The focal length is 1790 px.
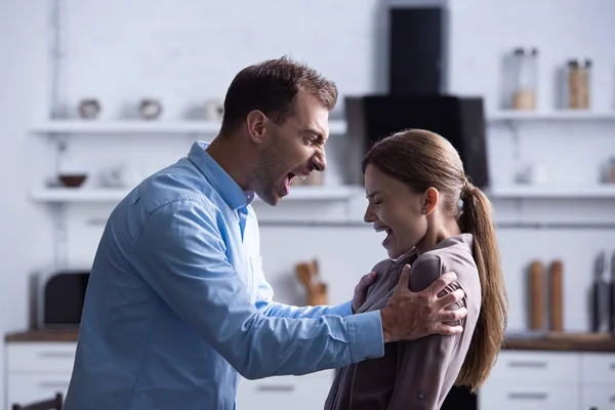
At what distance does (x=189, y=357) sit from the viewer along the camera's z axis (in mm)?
3858

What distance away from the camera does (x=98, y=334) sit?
391cm

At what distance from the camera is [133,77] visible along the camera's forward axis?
32.7 feet

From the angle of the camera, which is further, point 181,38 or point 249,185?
point 181,38

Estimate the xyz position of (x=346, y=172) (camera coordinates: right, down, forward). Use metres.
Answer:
(0.21, -0.17, 9.69)

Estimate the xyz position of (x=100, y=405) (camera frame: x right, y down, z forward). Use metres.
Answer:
(-0.44, 0.43, 3.85)

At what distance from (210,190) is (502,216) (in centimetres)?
575

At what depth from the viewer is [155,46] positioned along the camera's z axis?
391 inches

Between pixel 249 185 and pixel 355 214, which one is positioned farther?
pixel 355 214

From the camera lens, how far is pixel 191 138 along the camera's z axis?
9831 mm

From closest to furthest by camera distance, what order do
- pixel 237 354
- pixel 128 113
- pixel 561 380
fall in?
pixel 237 354 → pixel 561 380 → pixel 128 113

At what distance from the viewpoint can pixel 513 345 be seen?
844cm

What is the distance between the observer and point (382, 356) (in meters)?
3.59

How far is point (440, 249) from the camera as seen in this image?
3604 mm

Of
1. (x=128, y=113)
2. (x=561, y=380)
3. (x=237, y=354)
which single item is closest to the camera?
(x=237, y=354)

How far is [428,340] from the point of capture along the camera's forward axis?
345 cm

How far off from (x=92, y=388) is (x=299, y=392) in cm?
485

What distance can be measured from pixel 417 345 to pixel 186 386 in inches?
23.3

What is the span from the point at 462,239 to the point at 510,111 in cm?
565

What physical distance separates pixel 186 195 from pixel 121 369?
15.9 inches

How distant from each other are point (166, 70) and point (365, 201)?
1353mm

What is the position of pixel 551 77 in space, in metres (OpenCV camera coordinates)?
(1.31, -0.68, 9.58)

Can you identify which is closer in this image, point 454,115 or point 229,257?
point 229,257
